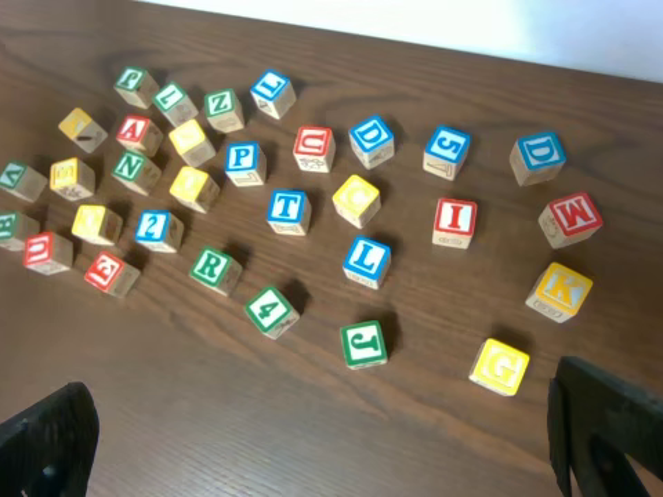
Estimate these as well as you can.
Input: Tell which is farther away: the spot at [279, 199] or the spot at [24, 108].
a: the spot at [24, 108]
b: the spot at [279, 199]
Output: a
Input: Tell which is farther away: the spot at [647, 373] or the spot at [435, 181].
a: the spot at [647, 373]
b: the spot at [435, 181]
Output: b
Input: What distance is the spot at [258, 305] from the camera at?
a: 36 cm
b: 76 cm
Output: a
